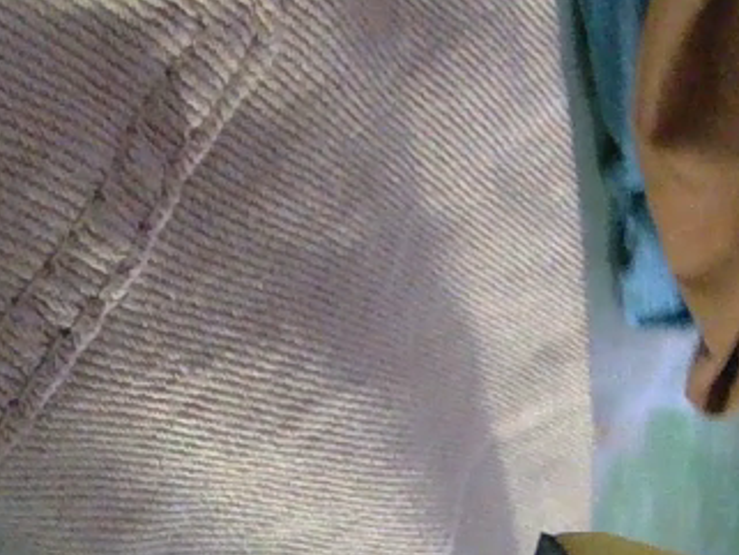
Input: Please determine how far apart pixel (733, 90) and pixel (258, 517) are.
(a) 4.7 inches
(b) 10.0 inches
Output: a
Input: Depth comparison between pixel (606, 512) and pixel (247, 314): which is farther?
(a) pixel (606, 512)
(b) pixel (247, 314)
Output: a
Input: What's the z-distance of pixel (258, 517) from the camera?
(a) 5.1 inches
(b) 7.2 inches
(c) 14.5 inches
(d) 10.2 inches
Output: a
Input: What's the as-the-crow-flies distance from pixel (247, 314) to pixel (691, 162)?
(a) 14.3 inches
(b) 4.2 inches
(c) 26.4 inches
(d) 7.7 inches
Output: b
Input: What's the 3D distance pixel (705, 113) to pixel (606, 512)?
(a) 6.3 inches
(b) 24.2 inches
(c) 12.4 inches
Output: a
